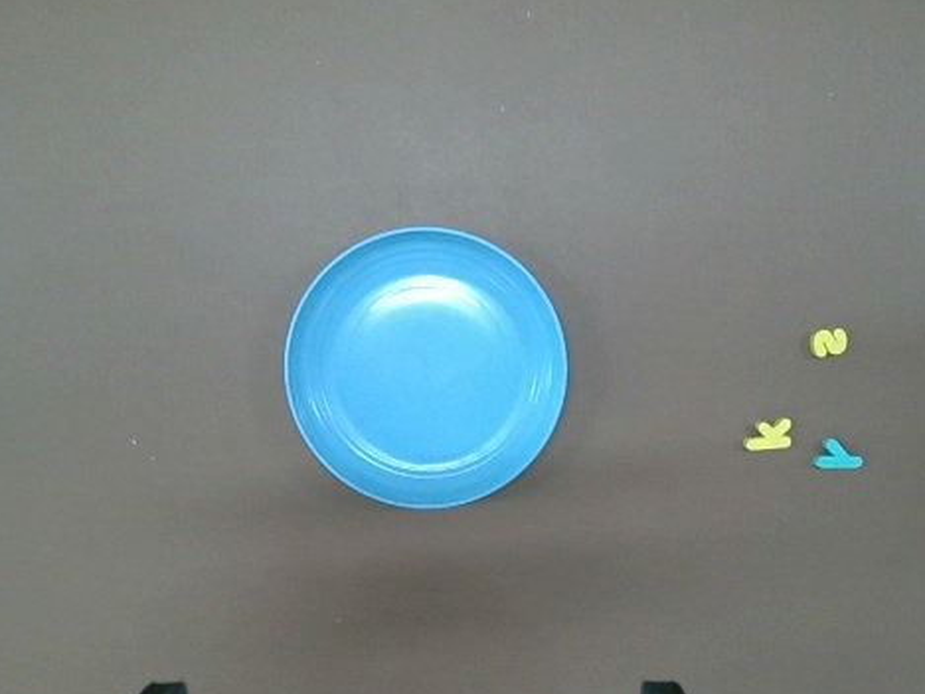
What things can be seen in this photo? A blue plate, two small yellow character-shaped pieces and a small teal one are on a dark surface, with two dark tips at the bottom edge.
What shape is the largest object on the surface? It is round.
how wide would u say the blue plate seen at (427, 366) is
[meters] Reply in plain English. The blue plate seen at (427, 366): about 0.20 m.
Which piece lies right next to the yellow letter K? The teal letter-shaped piece lies next to the yellow K.
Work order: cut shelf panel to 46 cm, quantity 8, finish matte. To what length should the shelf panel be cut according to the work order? The shelf panel should be cut to 46 cm.
